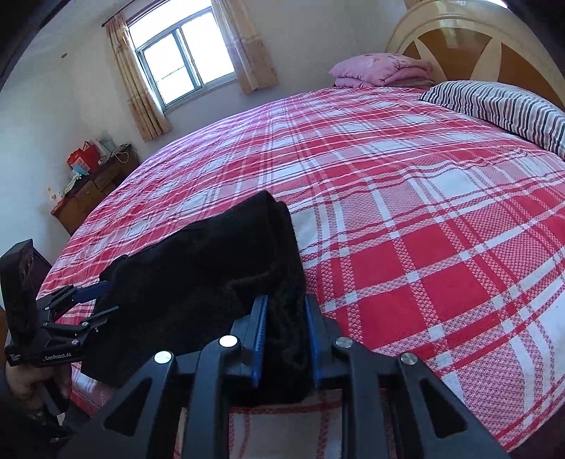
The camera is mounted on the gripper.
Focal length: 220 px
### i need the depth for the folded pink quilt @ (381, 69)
Approximately 70.9 cm

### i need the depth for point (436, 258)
Approximately 10.8 cm

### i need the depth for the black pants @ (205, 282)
Approximately 13.3 cm

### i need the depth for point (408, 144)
Approximately 27.7 cm

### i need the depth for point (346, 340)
Approximately 7.2 cm

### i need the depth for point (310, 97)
Approximately 92.4 cm

